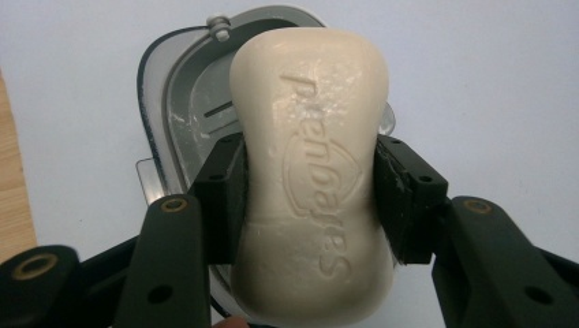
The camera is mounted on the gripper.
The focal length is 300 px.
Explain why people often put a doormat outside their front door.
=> It lets people wipe dirt and water off their shoes before going inside.
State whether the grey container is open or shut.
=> Open
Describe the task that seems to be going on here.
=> A gripper is moving a bar of soap into or out of a soap dish.
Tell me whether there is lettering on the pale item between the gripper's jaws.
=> Yes, there is lettering
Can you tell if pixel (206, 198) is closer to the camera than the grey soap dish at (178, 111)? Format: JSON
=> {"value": true}
